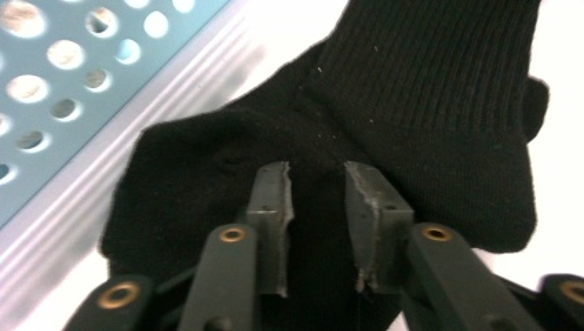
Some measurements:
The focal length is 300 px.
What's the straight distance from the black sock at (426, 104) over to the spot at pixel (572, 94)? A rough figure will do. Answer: About 3 inches.
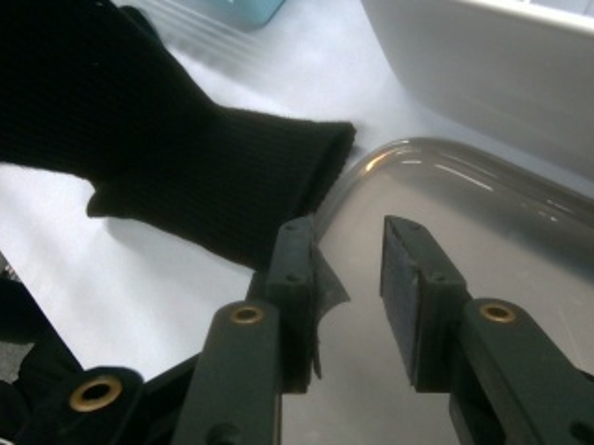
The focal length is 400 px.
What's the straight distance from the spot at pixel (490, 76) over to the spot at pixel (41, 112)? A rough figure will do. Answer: About 6 inches.
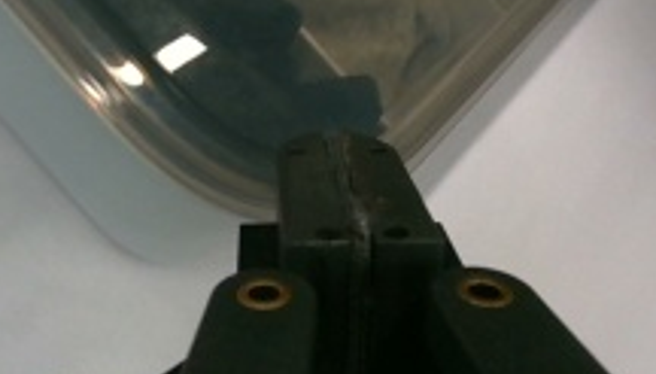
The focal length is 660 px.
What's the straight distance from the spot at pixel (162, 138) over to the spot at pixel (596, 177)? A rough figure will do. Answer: About 8 inches.
